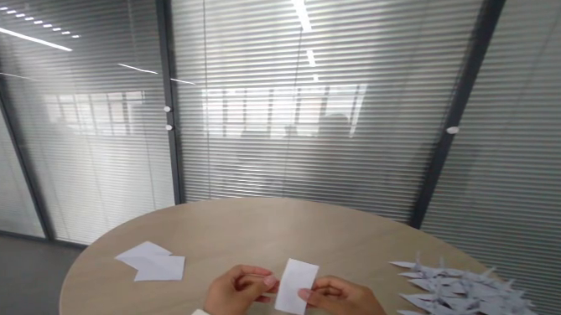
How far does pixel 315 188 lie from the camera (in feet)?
7.10

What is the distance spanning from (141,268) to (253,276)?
255mm

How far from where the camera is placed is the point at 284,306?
314 mm

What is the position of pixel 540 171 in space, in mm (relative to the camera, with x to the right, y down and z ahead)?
(889, 85, 1136)

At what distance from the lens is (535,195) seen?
1134 mm

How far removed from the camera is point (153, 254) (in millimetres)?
485

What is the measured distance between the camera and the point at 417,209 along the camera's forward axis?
117.5 centimetres

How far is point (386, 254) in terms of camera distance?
1.948 ft

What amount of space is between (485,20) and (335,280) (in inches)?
44.39

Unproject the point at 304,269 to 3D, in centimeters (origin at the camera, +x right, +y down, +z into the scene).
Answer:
(3.4, 19.8, 33.9)

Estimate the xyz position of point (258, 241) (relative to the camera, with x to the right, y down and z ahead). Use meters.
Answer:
(-0.050, 0.272, 0.619)

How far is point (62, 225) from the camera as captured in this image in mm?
1770

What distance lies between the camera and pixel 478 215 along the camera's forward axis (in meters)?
1.15

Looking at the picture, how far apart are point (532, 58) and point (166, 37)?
1291mm

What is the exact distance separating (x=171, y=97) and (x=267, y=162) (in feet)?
5.70

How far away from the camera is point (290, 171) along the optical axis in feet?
8.23

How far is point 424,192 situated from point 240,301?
42.72 inches

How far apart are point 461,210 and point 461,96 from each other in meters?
0.55
